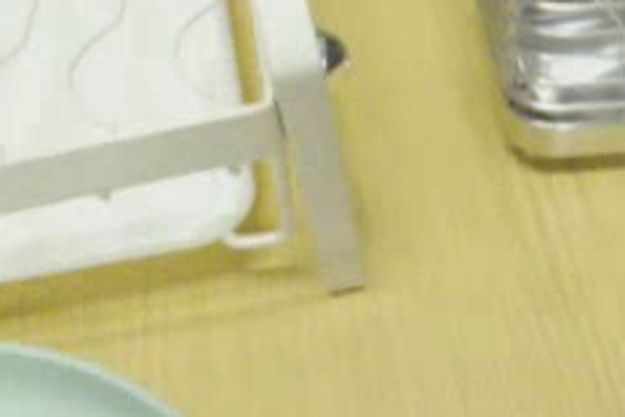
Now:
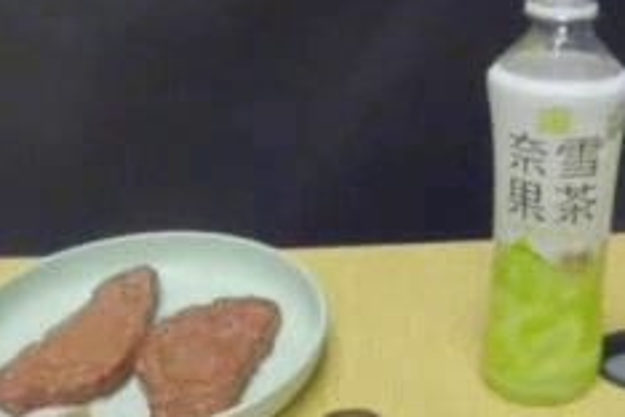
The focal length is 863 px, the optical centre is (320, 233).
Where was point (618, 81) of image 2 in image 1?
out of view
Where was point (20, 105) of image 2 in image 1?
out of view
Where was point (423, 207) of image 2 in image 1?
out of view
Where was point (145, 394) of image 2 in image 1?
out of view
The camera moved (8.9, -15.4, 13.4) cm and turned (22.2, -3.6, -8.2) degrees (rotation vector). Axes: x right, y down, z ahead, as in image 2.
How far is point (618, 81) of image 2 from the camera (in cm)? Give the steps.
Match in image 1: out of view, so can't triangulate
Depth by eye: about 32.1 cm
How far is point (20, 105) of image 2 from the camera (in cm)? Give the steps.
Match in image 1: out of view, so can't triangulate
Depth by eye: about 61.6 cm
